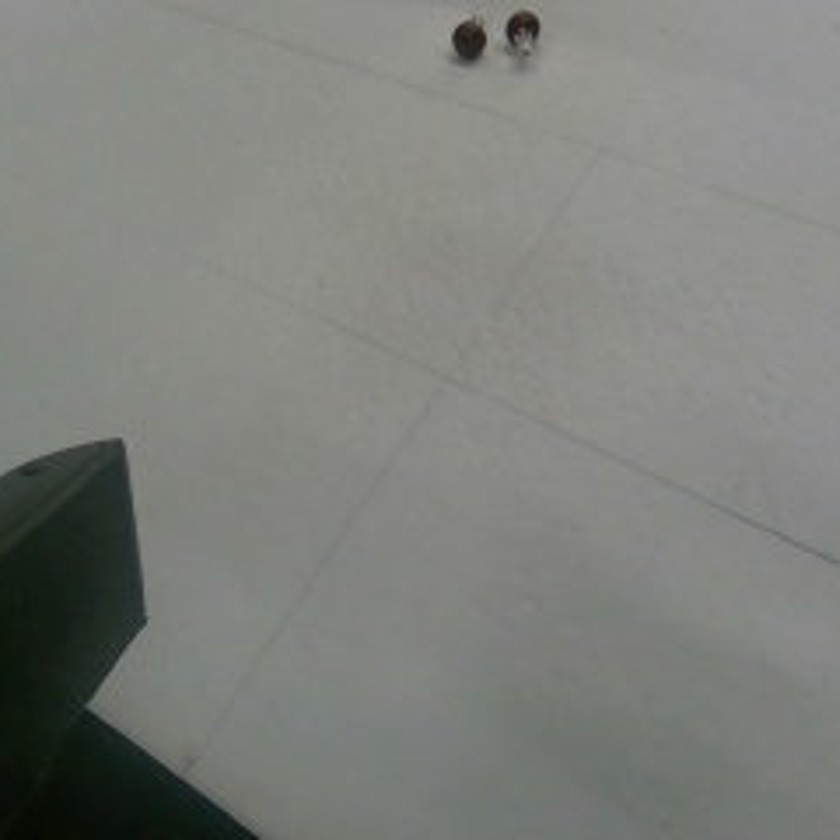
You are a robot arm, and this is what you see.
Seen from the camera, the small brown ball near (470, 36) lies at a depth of 25.1 cm.
